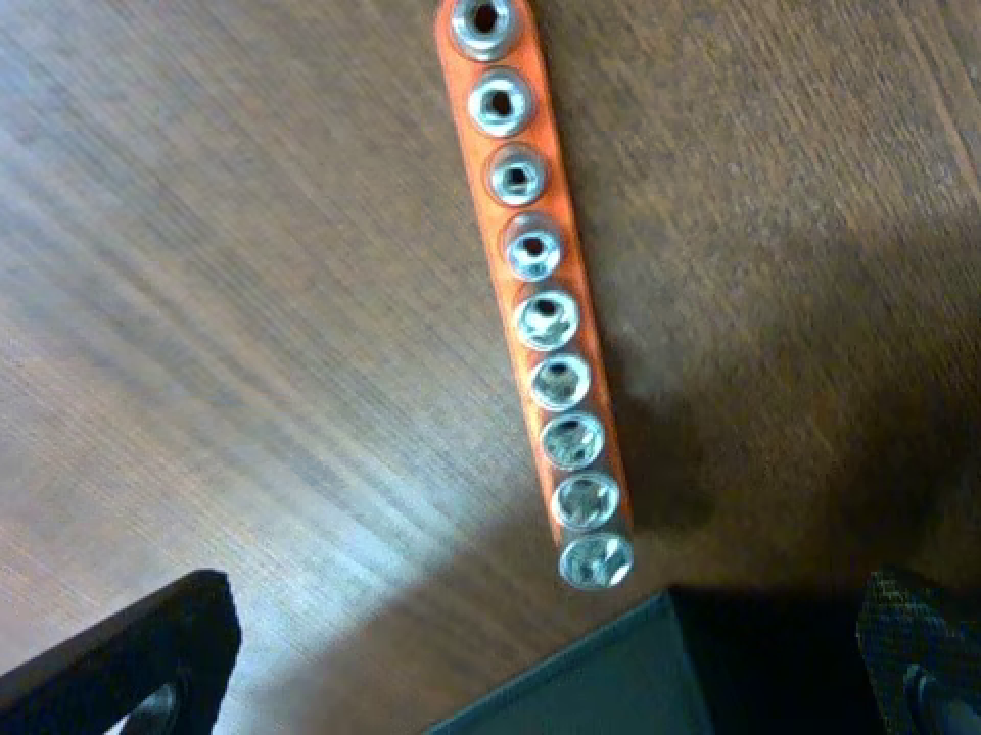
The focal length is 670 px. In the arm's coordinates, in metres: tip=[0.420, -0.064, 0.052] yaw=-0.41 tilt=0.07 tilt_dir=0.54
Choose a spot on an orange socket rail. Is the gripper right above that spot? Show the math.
Orange socket rail: pixel (485, 31)
Going straight down, the gripper lands at: (540, 454)
Gap right in the image ≈ -0.008 m
Gap up in the image ≈ 0.077 m
Image right, in the arm's axes = (cos(yaw), sin(yaw)) = (cos(-0.41), sin(-0.41)) = (0.917, -0.399)
Image up, in the arm's axes = (-sin(yaw), cos(yaw)) = (0.399, 0.917)
Move = gap right × image right + gap up × image up = -0.008 × (0.917, -0.399) + 0.077 × (0.399, 0.917) = (0.023, 0.074) m
New position = tip + move = (0.420, -0.064) + (0.023, 0.074) = (0.443, 0.010) m
Distance to move = √(0.023² + 0.074²) = 0.077 m
Lined up (within 0.02 m)? 0.077 ≥ 0.02, so no
